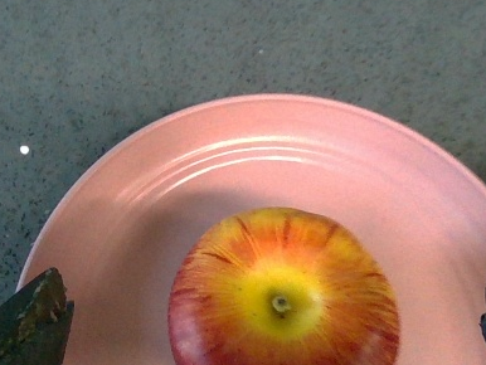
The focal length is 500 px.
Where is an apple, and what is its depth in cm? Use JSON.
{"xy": [285, 329], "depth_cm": 13.5}
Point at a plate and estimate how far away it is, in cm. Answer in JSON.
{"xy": [226, 156], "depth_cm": 22.8}
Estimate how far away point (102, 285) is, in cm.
20.2
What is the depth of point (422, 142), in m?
0.216
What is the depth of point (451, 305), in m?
0.201
